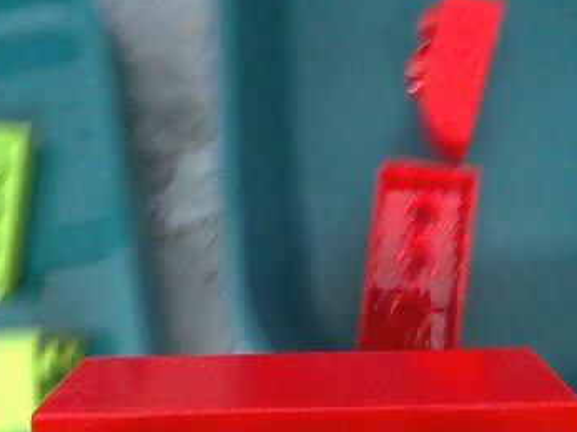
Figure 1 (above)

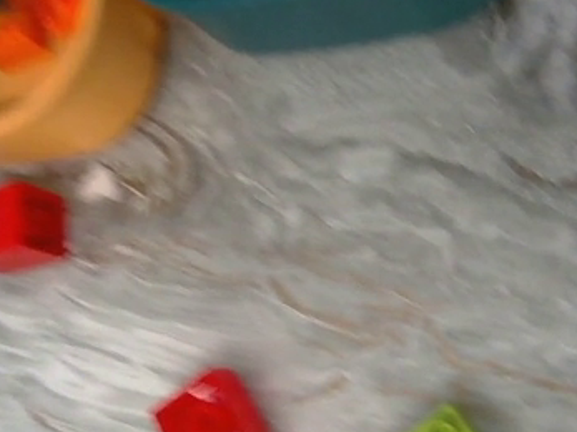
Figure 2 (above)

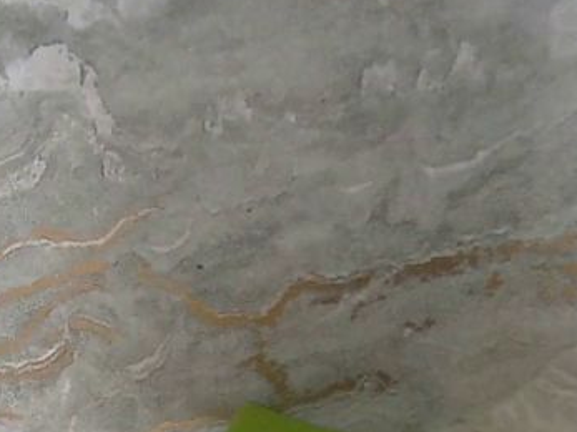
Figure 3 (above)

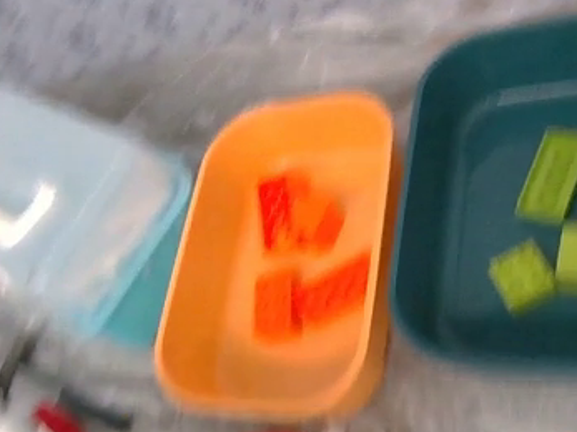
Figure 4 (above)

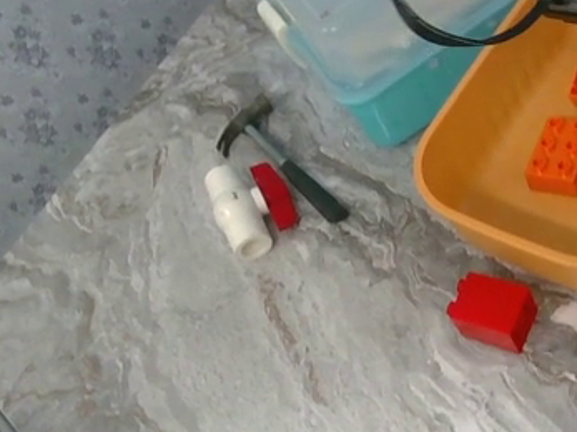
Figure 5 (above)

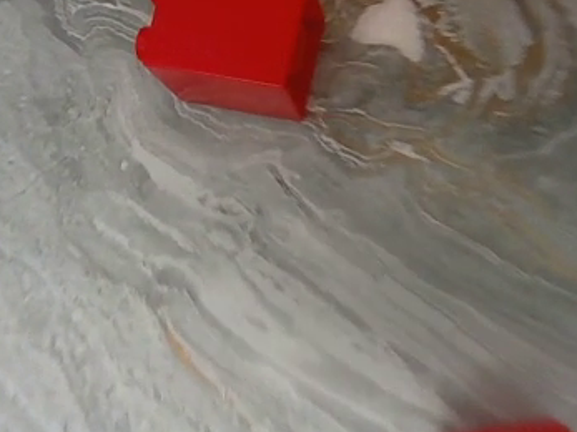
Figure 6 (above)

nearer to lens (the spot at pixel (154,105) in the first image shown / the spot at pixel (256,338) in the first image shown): the spot at pixel (256,338) in the first image shown
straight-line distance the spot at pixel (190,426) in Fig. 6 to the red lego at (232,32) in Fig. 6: 4.3 in
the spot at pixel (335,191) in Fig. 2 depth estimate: 10.5 in
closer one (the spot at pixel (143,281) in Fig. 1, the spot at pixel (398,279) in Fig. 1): the spot at pixel (398,279) in Fig. 1
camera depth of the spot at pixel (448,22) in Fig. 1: 8.2 in
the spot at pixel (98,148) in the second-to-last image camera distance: 27.7 in
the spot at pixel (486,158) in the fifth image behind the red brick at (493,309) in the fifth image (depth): 3.3 in
